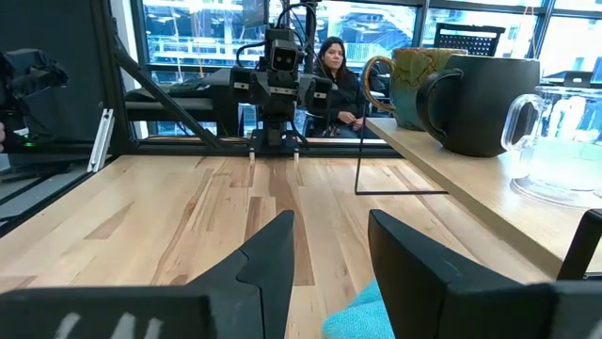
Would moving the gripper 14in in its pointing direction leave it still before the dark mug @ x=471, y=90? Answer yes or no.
no

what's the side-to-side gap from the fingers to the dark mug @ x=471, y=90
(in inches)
right by 6.3

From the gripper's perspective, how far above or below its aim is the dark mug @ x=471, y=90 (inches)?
up by 0.9

